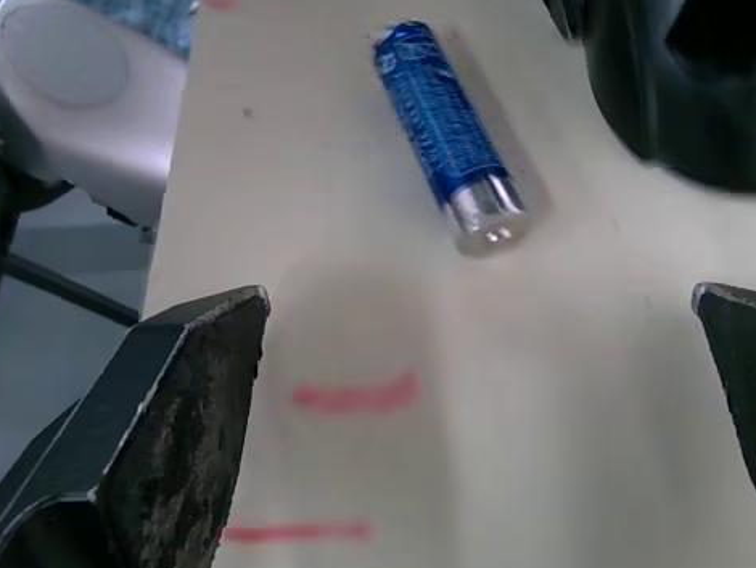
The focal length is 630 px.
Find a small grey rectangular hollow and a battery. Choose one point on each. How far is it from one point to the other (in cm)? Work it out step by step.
Small grey rectangular hollow: pixel (129, 552), depth ≈ 5.8 cm
Battery: pixel (465, 172), depth ≈ 10.8 cm
Difference across the image ≈ 5.4 cm
Depth difference = 10.8 - 5.8 = 5.0 cm
Total distance = √(difference across the image² + depth difference²) = √(5.4² + 5.0²) = 7.4 cm
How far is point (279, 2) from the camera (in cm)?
13.7
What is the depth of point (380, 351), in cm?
10.4
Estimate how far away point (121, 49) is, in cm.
29.2
